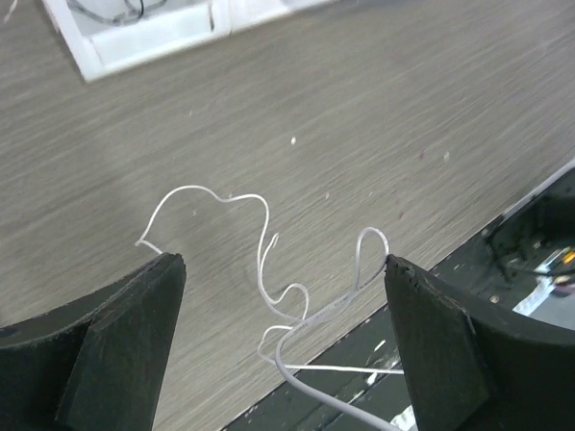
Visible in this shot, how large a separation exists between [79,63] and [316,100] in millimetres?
204

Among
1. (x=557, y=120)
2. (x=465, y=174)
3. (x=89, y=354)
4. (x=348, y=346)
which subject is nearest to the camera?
(x=89, y=354)

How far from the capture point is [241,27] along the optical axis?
0.31 metres

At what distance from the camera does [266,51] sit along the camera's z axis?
1.153 ft

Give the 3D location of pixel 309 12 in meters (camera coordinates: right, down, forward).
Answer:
(0.021, -0.199, 0.369)

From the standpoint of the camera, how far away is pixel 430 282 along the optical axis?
0.11m

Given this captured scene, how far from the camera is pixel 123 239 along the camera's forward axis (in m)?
0.30

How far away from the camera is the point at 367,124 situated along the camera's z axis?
0.39 metres

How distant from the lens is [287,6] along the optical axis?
324 millimetres

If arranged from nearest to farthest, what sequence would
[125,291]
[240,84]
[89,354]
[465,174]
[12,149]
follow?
[89,354]
[125,291]
[12,149]
[240,84]
[465,174]

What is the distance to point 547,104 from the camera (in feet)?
1.60

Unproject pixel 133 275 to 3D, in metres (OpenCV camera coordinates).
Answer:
(-0.047, 0.018, 0.116)

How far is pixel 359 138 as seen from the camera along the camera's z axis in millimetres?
383

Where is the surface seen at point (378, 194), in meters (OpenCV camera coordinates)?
(0.094, -0.021, 0.389)

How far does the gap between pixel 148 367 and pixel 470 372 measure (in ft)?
0.29

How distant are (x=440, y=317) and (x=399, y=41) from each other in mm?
386

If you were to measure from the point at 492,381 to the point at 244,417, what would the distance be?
30.7 cm

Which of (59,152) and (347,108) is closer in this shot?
(59,152)

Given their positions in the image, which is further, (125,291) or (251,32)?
(251,32)

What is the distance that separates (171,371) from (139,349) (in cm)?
23.2

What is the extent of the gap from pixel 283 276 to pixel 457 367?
0.27m

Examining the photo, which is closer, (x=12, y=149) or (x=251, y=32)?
(x=12, y=149)

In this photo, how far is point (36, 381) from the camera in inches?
2.46
